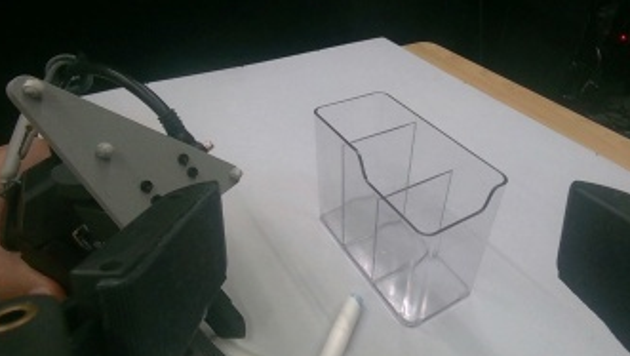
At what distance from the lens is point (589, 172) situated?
390 mm

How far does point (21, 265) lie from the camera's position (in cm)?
19.8

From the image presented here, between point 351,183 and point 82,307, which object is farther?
point 351,183

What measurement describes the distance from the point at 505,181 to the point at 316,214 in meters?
0.172

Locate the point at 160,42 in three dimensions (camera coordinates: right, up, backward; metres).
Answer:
(-0.307, 0.271, -0.851)

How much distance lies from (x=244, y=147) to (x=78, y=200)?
267mm

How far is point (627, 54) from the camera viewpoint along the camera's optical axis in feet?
5.679

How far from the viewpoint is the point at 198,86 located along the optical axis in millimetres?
552

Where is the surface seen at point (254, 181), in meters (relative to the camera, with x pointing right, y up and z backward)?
(-0.056, -0.004, -0.393)

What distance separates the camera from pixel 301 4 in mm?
1017

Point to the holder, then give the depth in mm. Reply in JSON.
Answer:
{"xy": [412, 204], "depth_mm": 262}

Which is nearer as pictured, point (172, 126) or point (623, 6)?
point (172, 126)

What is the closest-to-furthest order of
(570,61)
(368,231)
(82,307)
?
(82,307) < (368,231) < (570,61)

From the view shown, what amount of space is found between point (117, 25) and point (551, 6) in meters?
1.368

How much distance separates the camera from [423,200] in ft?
0.868

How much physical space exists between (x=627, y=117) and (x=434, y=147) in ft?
6.670

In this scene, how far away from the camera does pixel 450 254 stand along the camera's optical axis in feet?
0.760

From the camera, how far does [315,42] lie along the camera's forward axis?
1.085m
